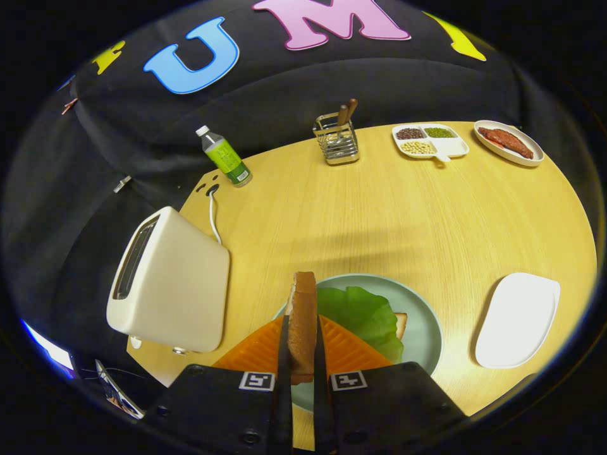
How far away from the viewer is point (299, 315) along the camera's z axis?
4.74 inches

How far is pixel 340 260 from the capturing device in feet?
0.96

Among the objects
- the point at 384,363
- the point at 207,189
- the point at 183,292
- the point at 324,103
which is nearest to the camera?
the point at 384,363

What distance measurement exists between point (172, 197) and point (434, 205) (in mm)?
1003

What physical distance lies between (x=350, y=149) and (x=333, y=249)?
249mm

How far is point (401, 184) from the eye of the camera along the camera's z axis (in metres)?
0.33

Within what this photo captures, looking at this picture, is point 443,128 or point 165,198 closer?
point 443,128

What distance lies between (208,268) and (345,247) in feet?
0.69

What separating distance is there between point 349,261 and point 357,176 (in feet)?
0.67

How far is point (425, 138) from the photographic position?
1.162 ft

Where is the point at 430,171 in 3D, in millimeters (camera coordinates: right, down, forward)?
(238, -123, 324)

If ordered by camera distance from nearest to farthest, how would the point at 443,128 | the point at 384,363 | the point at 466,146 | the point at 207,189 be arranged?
the point at 384,363, the point at 466,146, the point at 443,128, the point at 207,189

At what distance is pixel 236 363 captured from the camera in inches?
3.03

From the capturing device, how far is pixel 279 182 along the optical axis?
0.48 m

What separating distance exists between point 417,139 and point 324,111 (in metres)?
0.29

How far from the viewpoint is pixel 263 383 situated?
0.187ft

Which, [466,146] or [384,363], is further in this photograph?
[466,146]

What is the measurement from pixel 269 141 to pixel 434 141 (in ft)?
1.63

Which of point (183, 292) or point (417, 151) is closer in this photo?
point (183, 292)

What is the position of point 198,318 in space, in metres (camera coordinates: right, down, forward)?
(-0.142, 0.139, 0.227)

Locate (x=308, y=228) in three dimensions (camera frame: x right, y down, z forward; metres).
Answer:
(0.009, 0.002, 0.353)

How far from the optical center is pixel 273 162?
0.56m

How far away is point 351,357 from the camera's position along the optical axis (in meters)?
0.08
